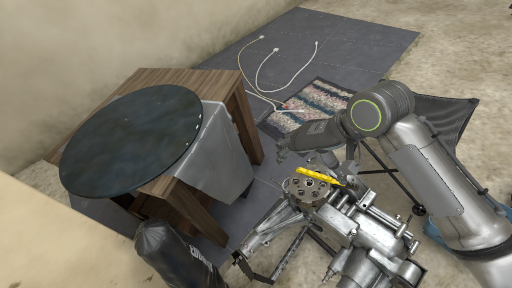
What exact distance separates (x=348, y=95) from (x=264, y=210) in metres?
0.81

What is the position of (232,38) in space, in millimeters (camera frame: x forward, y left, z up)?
(2005, 202, 906)

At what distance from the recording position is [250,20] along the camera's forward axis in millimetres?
2026

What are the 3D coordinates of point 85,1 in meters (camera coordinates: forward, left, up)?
(1.311, 0.957, 0.800)

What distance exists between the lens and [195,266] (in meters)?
0.61

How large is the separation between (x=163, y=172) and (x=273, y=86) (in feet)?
3.60

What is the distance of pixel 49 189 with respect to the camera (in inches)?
53.83

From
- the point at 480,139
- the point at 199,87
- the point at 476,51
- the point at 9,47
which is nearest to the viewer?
the point at 199,87

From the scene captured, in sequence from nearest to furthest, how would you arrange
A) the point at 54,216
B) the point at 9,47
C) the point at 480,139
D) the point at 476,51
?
the point at 54,216 → the point at 480,139 → the point at 9,47 → the point at 476,51

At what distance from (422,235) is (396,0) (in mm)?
1962

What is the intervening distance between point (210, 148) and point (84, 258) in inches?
14.56

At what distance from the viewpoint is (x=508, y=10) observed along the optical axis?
1.53 m

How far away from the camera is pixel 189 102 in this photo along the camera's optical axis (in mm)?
739

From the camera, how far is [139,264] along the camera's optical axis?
24.47 inches

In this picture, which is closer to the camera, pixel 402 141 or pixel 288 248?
pixel 402 141

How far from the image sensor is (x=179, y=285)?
594 millimetres

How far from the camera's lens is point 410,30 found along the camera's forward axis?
160.2cm

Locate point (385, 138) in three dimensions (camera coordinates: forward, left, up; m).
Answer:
(0.344, -0.191, 0.008)

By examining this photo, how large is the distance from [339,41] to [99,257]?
1819 millimetres

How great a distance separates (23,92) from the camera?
4.406ft

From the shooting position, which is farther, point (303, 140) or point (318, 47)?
point (318, 47)

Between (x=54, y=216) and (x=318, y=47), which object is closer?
(x=54, y=216)

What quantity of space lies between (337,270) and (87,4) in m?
1.77
